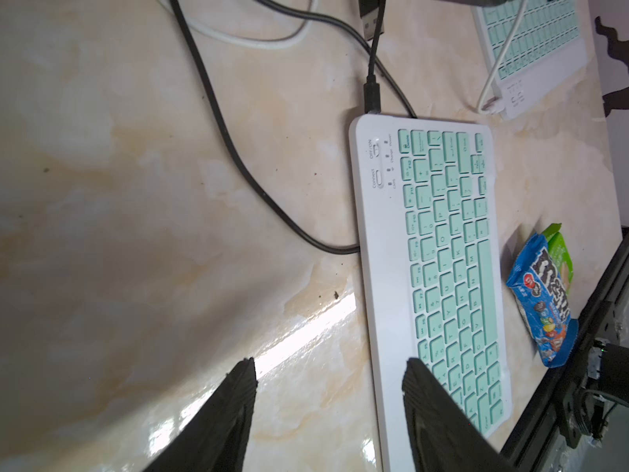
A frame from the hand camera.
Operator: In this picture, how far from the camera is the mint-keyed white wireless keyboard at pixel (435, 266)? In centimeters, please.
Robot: I'd say 18.9 cm.
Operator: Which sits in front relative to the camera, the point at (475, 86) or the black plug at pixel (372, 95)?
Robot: The black plug at pixel (372, 95) is nearer the lens.
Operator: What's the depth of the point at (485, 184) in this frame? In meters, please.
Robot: That's 0.215 m.
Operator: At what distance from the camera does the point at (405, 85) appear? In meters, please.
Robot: Approximately 0.181 m.
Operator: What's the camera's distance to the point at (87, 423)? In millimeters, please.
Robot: Around 104 mm.
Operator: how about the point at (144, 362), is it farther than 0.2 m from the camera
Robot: no
